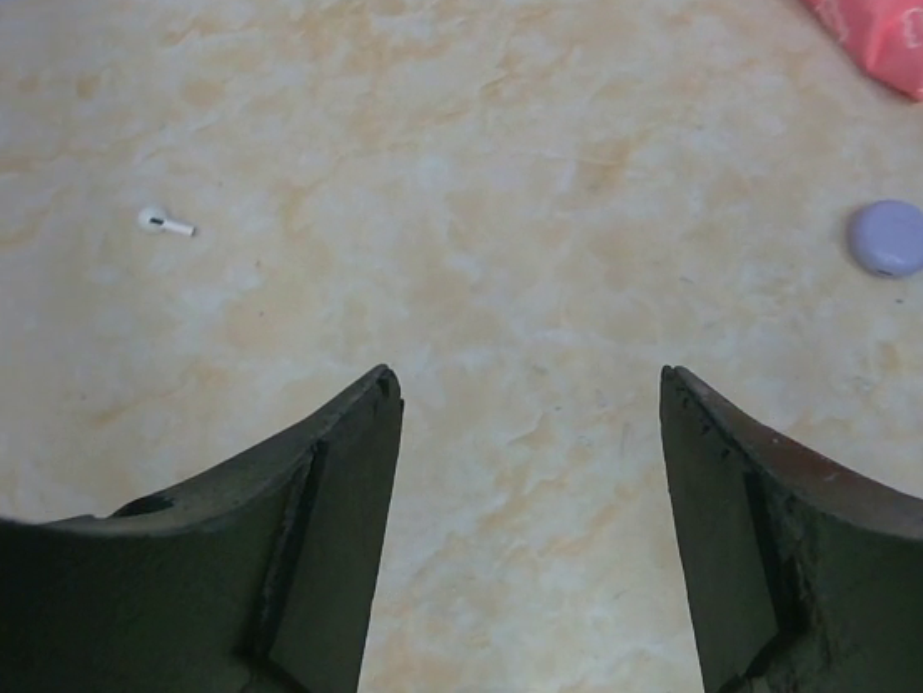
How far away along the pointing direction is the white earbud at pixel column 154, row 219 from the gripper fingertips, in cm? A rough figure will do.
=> about 20 cm
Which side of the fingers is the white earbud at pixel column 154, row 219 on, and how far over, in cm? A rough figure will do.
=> left: 23 cm
